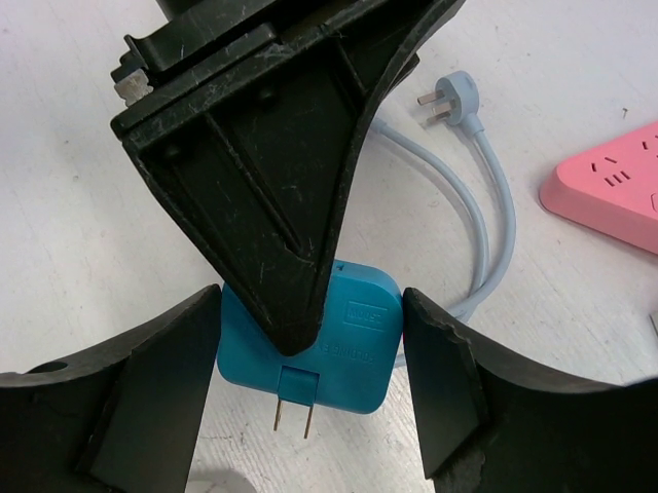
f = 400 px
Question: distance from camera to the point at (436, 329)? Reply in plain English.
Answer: The point at (436, 329) is at a depth of 10.3 centimeters.

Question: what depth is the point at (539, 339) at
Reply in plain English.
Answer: Along the camera's viewing axis, the point at (539, 339) is 26.5 centimeters out.

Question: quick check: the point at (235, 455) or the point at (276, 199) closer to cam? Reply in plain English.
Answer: Of the point at (235, 455) and the point at (276, 199), the one in front from the camera's view is the point at (276, 199).

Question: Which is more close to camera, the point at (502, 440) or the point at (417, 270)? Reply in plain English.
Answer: Looking at the point at (502, 440) and the point at (417, 270), the camera sits closer to the point at (502, 440).

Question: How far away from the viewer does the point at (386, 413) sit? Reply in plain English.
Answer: The picture puts the point at (386, 413) at a depth of 25.2 centimeters.

